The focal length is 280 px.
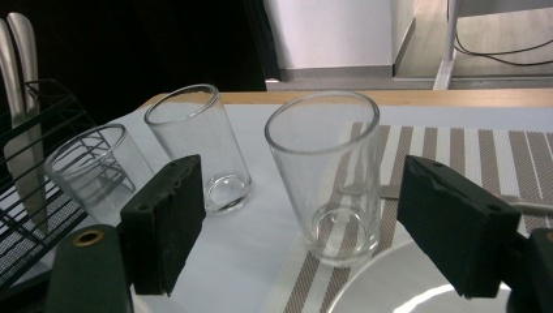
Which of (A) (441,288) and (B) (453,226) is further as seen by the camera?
(A) (441,288)

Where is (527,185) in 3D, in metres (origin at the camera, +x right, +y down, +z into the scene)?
(0.190, 0.023, 0.212)

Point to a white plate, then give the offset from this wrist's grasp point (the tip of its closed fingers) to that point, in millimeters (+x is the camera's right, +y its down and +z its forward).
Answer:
[391,287], offset (63, 75, 61)

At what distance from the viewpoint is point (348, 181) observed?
149mm

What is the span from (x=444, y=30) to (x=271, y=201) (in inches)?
86.22

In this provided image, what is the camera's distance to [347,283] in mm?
175

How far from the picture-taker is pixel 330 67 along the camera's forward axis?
1.799m

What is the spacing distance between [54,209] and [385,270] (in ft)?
1.107

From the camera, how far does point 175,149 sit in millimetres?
221

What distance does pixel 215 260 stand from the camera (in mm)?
236

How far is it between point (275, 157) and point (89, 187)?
0.464 ft

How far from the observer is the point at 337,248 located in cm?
18.8

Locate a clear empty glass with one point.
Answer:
(326, 176)

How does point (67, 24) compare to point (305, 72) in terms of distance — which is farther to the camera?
point (305, 72)

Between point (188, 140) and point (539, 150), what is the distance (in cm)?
28.6

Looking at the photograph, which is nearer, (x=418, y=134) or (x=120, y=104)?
(x=418, y=134)

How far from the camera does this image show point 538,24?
65.54 inches

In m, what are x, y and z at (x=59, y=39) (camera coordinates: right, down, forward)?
(-0.787, -0.423, 1.024)

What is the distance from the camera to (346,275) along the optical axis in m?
0.197
